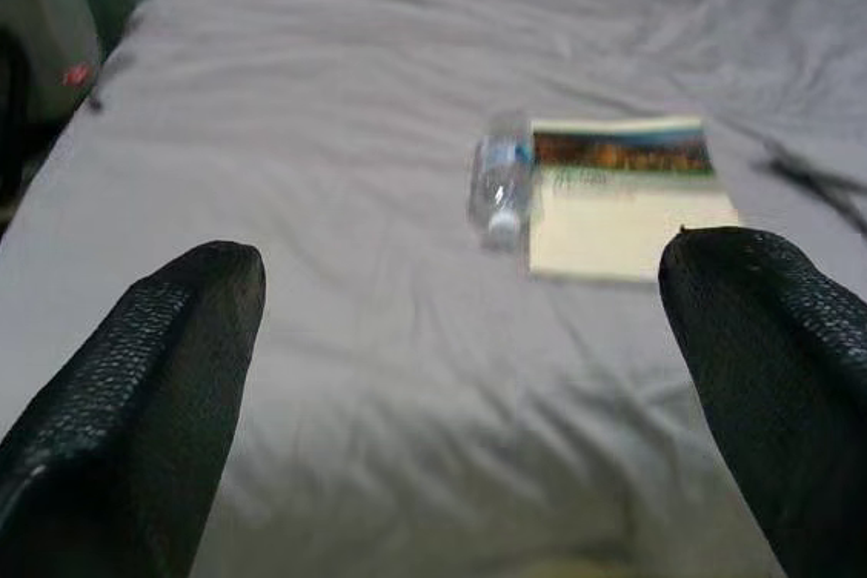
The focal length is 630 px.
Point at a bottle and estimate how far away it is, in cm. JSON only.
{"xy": [504, 154], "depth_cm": 61.4}
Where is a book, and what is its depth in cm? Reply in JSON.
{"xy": [618, 185], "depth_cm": 63.9}
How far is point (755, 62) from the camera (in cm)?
87.8
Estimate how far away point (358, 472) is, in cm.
42.9
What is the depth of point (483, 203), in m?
0.590
